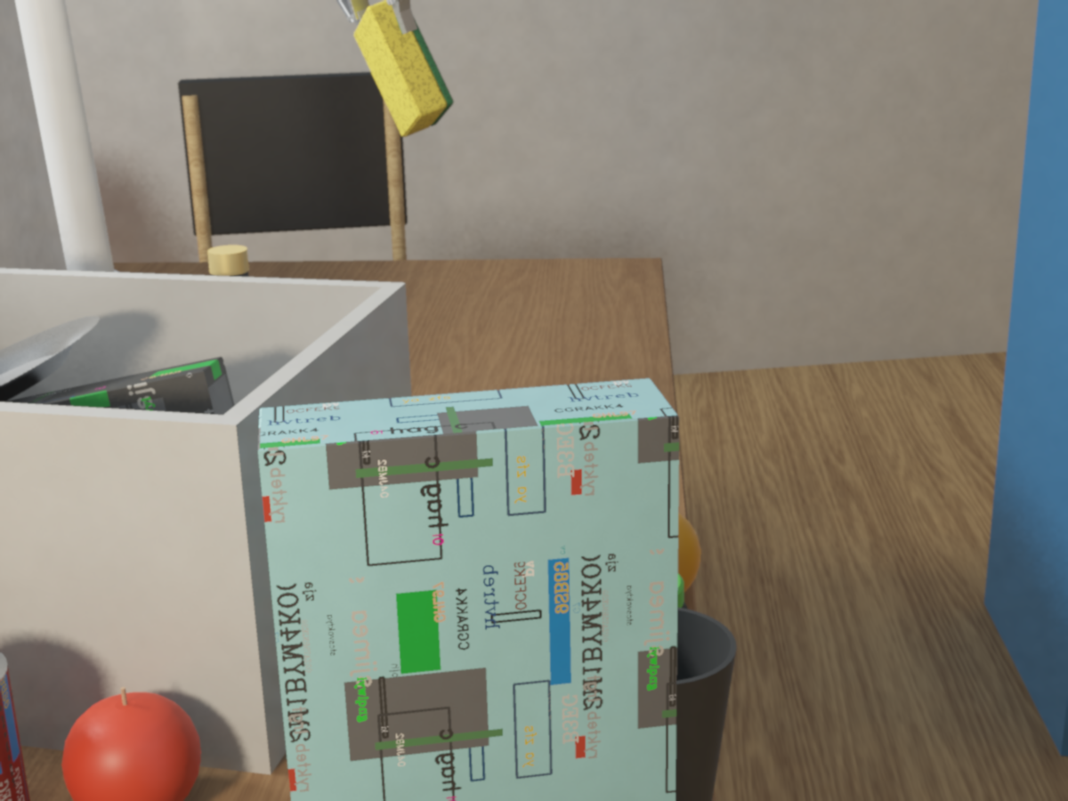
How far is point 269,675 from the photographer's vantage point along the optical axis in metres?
0.835

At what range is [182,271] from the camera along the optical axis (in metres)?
2.003

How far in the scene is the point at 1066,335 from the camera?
6.522ft

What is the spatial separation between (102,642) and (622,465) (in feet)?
1.256

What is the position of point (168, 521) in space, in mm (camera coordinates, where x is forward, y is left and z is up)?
(801, 204, -67)

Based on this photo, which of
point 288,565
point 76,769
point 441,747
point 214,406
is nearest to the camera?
point 288,565

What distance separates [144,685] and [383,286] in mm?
340

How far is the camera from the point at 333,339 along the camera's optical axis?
0.917 m

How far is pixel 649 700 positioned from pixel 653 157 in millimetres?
2909

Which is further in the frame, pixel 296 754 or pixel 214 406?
pixel 214 406

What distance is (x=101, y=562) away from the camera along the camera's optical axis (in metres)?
0.821

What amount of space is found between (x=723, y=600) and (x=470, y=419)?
1.940 m

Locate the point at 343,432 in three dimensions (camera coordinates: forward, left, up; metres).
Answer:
(0.606, 0.080, -0.013)

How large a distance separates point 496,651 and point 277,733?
26.7 cm

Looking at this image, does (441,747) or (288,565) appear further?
(441,747)

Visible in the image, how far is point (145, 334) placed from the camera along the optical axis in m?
1.094

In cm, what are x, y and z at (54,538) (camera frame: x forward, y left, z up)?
(82.3, 27.5, -7.9)

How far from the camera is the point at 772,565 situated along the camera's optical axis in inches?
103.02

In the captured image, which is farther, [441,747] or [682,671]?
[682,671]

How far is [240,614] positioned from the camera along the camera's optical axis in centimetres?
81.2

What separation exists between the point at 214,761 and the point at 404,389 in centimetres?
31.8

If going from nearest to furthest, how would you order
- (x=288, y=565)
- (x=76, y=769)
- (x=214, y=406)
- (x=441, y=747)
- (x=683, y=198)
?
(x=288, y=565)
(x=441, y=747)
(x=76, y=769)
(x=214, y=406)
(x=683, y=198)

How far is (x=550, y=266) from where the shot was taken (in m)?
1.977
